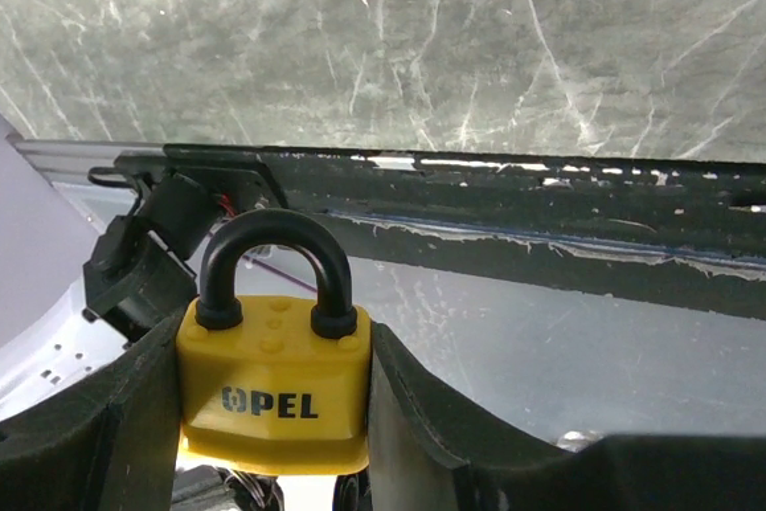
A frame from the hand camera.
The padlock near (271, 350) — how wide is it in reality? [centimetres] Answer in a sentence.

The span of the padlock near (271, 350) from edge to edge is 4.2 cm.

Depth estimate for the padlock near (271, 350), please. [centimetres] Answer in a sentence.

Relative to the camera, the padlock near (271, 350) sits at a depth of 12.3 cm.

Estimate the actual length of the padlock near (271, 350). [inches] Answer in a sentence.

The longest side of the padlock near (271, 350) is approximately 2.4 in.

